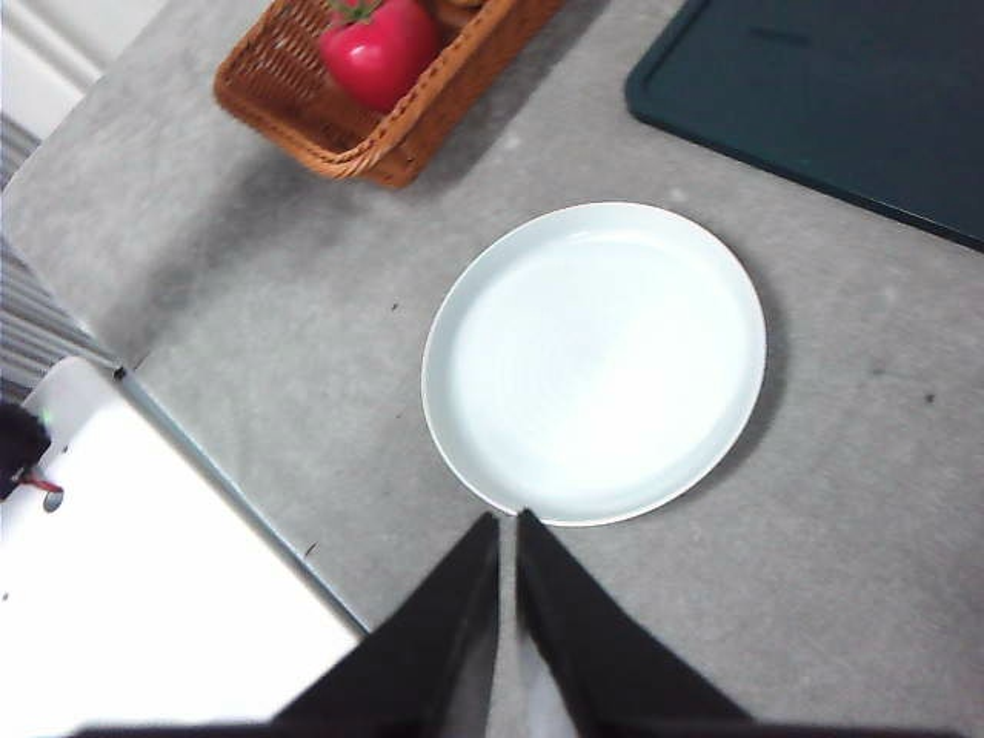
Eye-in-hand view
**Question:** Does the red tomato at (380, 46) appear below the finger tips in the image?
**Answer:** No.

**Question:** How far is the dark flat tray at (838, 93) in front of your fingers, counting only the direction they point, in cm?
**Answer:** 31cm.

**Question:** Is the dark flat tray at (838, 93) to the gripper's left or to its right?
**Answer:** Right.

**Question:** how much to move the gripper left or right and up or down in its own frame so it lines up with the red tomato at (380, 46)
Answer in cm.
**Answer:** Left by 8cm, up by 10cm.

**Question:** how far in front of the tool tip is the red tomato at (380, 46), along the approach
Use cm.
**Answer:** 40cm.

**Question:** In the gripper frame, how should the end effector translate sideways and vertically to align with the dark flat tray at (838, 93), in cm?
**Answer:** Right by 19cm, up by 7cm.

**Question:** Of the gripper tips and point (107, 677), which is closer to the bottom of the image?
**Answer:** Point (107, 677).

